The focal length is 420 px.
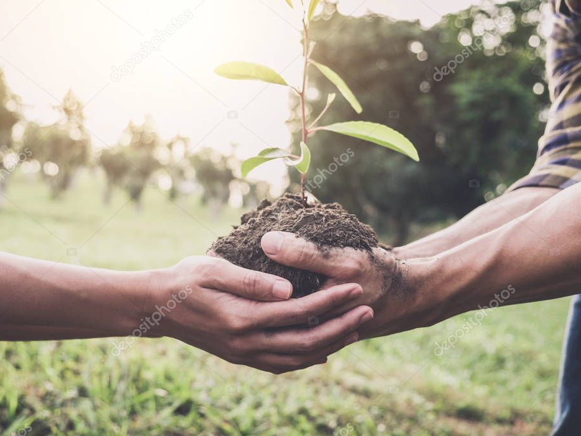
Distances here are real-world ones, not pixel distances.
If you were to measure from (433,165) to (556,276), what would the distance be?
14.0 meters

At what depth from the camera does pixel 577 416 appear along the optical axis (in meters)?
1.90

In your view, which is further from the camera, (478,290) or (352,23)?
(352,23)

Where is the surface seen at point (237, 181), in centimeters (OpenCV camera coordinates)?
(-345, -234, 2685)

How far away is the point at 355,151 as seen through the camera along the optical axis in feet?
51.2

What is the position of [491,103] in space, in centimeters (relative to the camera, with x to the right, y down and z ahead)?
(630, -360, 1320)

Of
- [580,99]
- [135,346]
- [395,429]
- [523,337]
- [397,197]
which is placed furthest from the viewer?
[397,197]

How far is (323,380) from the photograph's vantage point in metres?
3.85

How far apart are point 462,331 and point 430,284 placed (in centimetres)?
587

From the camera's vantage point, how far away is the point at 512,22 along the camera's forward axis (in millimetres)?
14524

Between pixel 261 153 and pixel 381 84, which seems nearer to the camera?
pixel 261 153

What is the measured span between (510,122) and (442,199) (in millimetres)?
3240

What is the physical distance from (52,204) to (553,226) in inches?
1063

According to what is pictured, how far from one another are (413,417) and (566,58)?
2.73 metres

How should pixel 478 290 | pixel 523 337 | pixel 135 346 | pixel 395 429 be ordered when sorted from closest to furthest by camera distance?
pixel 478 290 → pixel 395 429 → pixel 135 346 → pixel 523 337

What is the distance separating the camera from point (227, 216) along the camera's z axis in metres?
35.9

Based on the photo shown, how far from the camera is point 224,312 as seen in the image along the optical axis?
4.46 ft

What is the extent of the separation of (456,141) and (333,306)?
568 inches

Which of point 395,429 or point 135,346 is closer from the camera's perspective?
point 395,429

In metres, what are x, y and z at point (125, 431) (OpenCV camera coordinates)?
(-1.00, 1.29, 2.50)

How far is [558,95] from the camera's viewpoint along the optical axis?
206cm

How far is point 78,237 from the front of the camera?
12.8m

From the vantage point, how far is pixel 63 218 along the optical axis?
18.7 metres
